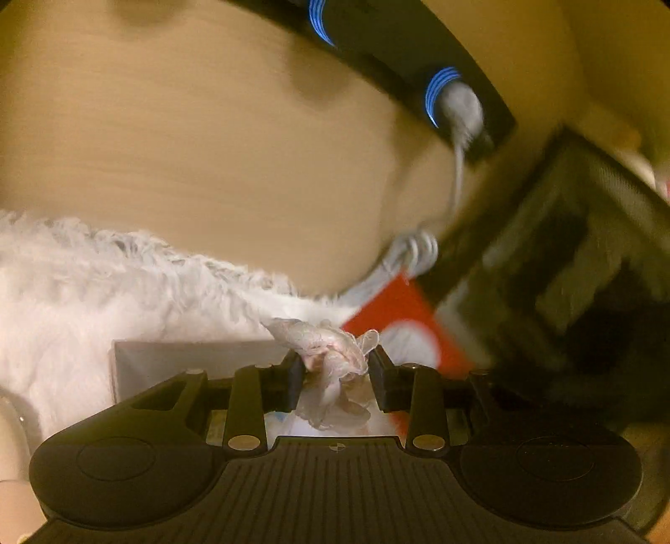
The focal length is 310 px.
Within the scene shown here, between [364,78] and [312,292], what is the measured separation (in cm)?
26.4

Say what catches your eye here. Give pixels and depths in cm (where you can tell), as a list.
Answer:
- white fluffy mat [104,301]: 19.8 cm
- dark mesh container [565,250]
- pale box [188,359]

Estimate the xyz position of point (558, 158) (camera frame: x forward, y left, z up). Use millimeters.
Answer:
(279, -251, 137)

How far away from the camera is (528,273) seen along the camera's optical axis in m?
0.34

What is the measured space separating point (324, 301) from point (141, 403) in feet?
1.06

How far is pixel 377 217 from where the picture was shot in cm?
36.3

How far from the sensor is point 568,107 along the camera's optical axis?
33.5cm

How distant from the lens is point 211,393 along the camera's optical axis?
8.0 centimetres

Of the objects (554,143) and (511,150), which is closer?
(554,143)

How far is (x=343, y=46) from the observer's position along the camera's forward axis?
176 millimetres

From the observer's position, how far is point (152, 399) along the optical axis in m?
0.07

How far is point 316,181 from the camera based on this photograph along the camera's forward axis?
29.3 cm

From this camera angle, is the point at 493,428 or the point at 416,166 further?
the point at 416,166

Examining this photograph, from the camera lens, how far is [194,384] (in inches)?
3.08

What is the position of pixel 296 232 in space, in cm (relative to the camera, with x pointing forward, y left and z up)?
(32.8, 4.7, 4.7)

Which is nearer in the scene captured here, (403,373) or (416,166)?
(403,373)

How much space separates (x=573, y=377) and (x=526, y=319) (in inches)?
3.83

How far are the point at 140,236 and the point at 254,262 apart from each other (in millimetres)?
127
